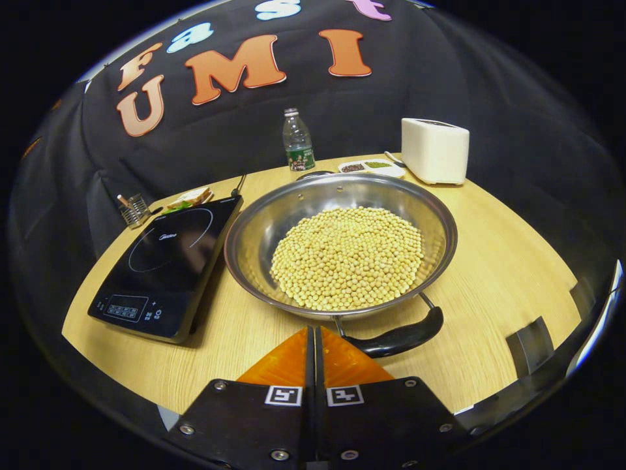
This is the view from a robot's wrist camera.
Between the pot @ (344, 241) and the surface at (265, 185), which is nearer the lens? That's the pot @ (344, 241).
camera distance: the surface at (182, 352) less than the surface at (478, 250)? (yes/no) Yes.
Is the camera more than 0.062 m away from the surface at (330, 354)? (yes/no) Yes.
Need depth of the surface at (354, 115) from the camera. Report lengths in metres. Close to 0.610 m.
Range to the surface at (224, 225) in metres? The surface at (224, 225) sits about 0.299 m away.
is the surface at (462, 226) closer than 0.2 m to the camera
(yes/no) No.
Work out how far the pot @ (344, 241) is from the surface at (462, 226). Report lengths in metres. Looks like 0.202 m.
